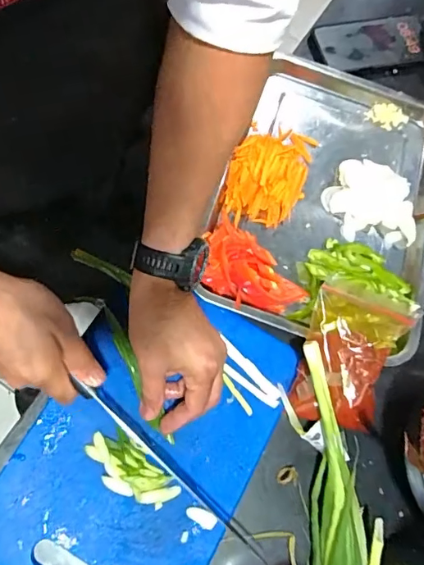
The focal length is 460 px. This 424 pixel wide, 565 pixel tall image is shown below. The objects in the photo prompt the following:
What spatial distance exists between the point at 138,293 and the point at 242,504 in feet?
0.73

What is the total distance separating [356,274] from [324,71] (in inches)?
11.09

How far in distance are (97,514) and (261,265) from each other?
0.28 metres

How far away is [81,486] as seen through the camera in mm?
422

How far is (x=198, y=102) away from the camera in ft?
1.04

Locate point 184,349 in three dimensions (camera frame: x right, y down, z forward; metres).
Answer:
(-0.023, 0.055, 0.388)

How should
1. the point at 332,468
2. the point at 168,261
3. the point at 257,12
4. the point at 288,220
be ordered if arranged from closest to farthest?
the point at 257,12 → the point at 168,261 → the point at 332,468 → the point at 288,220

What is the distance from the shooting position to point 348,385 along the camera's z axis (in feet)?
1.46

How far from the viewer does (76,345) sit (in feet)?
1.28

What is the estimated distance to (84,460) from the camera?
429 millimetres

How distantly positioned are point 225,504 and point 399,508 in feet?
0.54

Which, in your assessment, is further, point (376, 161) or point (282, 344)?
point (376, 161)

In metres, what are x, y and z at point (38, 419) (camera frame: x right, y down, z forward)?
(-0.164, 0.128, 0.434)

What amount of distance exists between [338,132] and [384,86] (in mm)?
89

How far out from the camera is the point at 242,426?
1.515 ft

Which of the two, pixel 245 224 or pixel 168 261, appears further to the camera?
pixel 245 224

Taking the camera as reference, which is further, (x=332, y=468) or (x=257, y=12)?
(x=332, y=468)

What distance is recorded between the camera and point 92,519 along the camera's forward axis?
0.42 m

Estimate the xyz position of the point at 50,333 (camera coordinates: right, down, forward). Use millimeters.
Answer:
(-131, 40, 367)

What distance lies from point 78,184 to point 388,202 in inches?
14.01

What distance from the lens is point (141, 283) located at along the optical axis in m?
0.39

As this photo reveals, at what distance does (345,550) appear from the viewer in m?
0.43

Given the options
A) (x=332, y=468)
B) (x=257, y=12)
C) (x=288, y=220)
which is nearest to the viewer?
(x=257, y=12)
